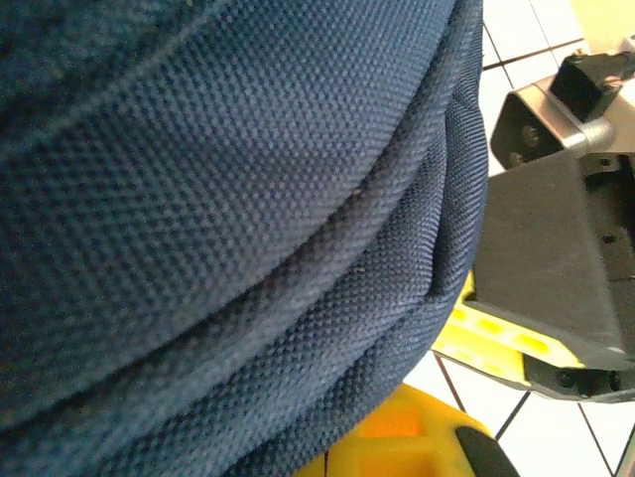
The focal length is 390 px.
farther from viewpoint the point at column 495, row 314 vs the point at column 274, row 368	the point at column 495, row 314
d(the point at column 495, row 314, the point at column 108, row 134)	3.8 inches
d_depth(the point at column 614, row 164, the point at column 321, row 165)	1.9 inches
